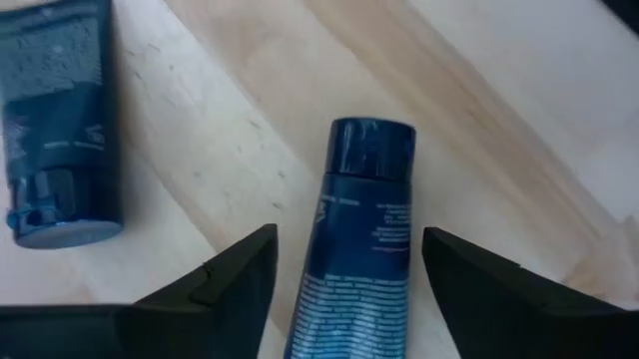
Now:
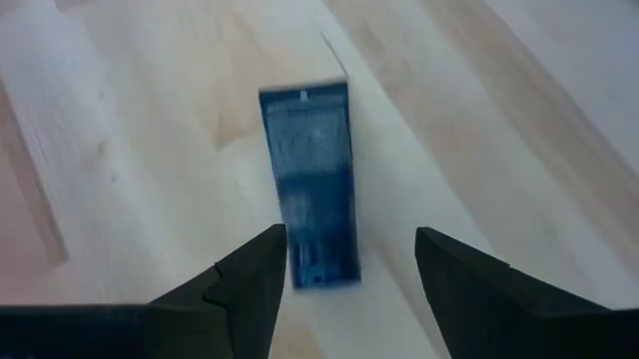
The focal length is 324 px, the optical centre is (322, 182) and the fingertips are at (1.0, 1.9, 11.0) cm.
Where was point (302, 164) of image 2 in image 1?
[30, 86]
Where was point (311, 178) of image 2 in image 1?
[38, 100]
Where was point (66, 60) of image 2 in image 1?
out of view
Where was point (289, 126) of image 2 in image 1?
[20, 46]
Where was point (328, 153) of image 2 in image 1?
[68, 69]
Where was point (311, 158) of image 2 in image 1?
[43, 78]
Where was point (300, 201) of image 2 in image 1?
[22, 129]
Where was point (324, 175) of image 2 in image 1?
[60, 95]
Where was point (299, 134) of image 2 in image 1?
[32, 52]
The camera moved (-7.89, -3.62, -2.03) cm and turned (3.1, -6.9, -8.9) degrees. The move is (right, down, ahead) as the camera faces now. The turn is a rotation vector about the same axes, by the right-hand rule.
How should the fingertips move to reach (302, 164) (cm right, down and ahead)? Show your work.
In image 1: (30, 86)
Lens distortion: small
Without the rotation = (30, 86) rotated by (-3.1, 6.9, 8.9) degrees = (112, 76)
Disparity in x = 112 - 302 = -190 px
Pixels from centre = 112 - 322 = -210 px
Depth = (focal length × move right - pixels from centre × move ahead) / disparity = (324 × (-7.89) - (-210) × (-2.03)) / (-190) = (-2556.36 - 426.3) / (-190) = -2982.66 / (-190) = 15.7 cm
Right of the camera = (x - centre x) × depth / focal length = (302 - 322) × 15.7 / 324 = -1.0 cm
Down from the camera = (y - centre y) × depth / focal length = (164 - 182) × 15.7 / 324 = -0.9 cm
Offset = (right, down, depth) - fingertips = (-1.0, -0.9, 15.7) - (1.0, 1.9, 11.0) = (-2.0, -2.8, 4.7) cm
Would the fingertips close on that exact spot? no
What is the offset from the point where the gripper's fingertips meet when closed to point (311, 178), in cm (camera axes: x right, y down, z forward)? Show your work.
In image 1: (38, 100)
Lens distortion: small
Without the rotation = (38, 100) rotated by (-3.1, 6.9, 8.9) degrees = (117, 89)
Disparity in x = 117 - 311 = -194 px
Pixels from centre = 117 - 322 = -205 px
Depth = (focal length × move right - pixels from centre × move ahead) / disparity = (324 × (-7.89) - (-205) × (-2.03)) / (-194) = (-2556.36 - 416.15) / (-194) = -2972.51 / (-194) = 15.3 cm
Right of the camera = (x - centre x) × depth / focal length = (311 - 322) × 15.3 / 324 = -0.5 cm
Down from the camera = (y - centre y) × depth / focal length = (178 - 182) × 15.3 / 324 = -0.2 cm
Offset = (right, down, depth) - fingertips = (-0.5, -0.2, 15.3) - (1.0, 1.9, 11.0) = (-1.5, -2.1, 4.3) cm
Would the fingertips close on that exact spot? no
